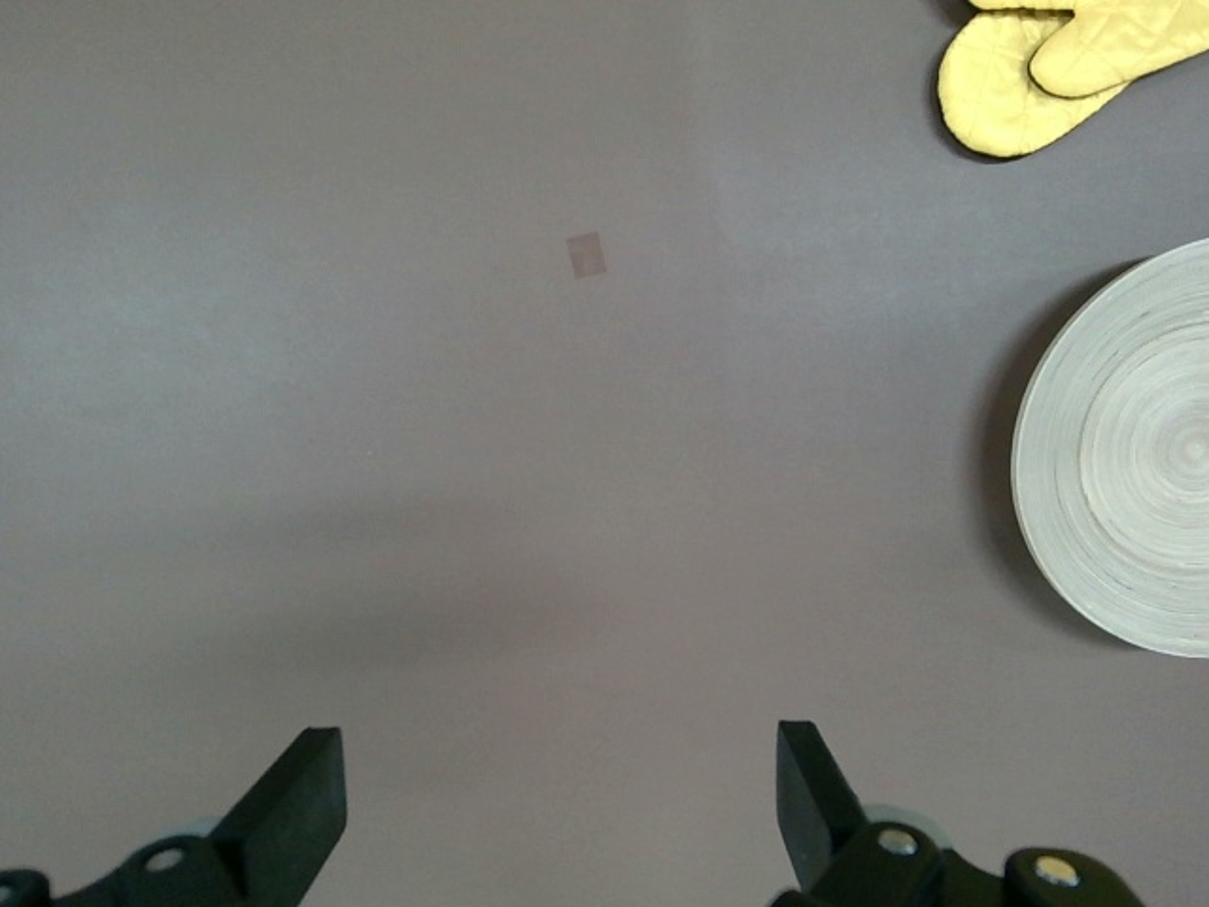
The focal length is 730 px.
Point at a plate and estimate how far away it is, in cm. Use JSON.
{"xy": [1109, 444], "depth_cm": 52.6}
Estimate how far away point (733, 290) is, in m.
0.54
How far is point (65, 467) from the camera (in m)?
0.56
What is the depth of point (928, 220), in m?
0.53
